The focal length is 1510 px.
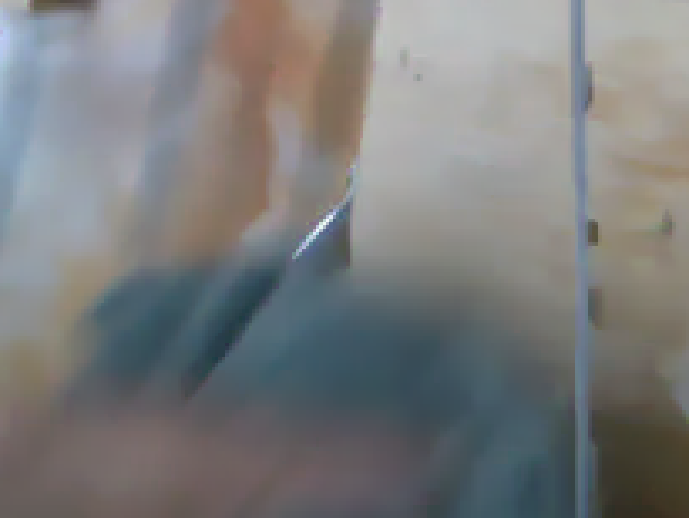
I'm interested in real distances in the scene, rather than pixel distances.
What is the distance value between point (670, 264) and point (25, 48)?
6.81 inches

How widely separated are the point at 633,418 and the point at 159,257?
12.9 centimetres

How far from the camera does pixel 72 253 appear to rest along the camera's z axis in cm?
40.6

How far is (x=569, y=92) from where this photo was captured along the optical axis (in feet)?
1.10

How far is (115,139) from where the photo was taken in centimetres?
39.6

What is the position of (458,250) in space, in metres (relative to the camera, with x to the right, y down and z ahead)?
(0.026, -0.002, 0.352)

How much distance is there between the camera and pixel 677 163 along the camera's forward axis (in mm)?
330

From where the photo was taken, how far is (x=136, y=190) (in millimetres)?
396

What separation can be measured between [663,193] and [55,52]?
0.16 metres

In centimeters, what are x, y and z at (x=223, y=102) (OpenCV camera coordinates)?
(-2.9, -3.9, 38.4)

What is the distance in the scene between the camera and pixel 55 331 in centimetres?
41.1

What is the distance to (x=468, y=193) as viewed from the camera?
0.35 metres

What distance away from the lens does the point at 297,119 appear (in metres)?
0.38

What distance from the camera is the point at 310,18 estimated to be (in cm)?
37.2

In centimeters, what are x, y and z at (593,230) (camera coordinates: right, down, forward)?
(5.5, -0.6, 33.9)
